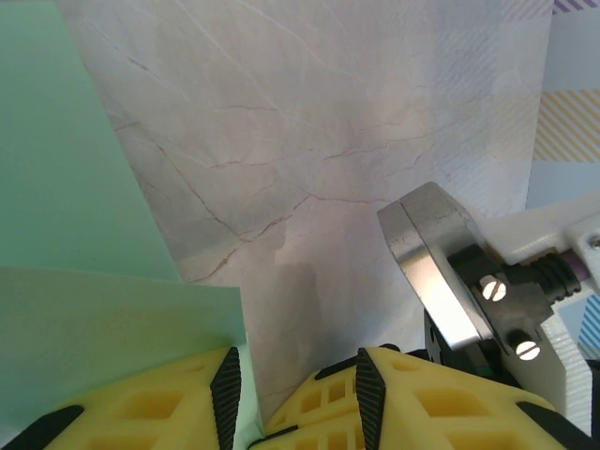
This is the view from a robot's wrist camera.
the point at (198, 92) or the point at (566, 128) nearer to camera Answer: The point at (198, 92).
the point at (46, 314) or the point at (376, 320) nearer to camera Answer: The point at (46, 314).
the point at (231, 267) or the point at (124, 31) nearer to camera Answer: The point at (124, 31).
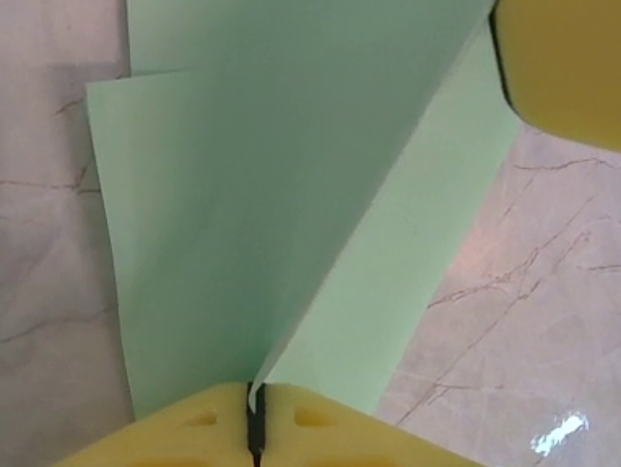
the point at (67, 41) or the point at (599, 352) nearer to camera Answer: The point at (67, 41).
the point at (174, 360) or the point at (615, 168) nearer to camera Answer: The point at (174, 360).
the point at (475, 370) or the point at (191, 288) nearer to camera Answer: The point at (191, 288).
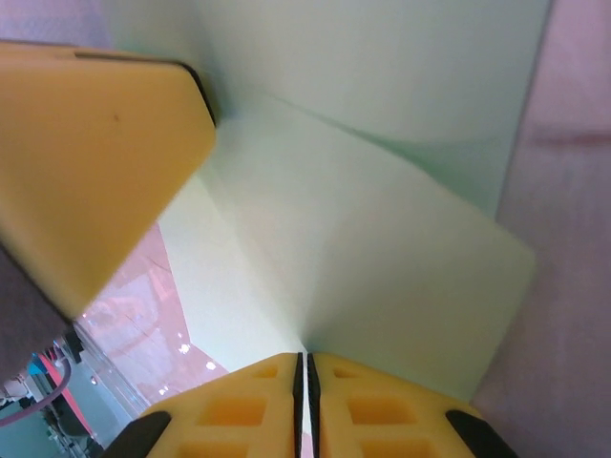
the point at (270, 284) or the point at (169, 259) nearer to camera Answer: The point at (270, 284).
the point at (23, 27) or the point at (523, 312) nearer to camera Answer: The point at (523, 312).
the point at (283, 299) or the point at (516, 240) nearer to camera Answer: The point at (516, 240).
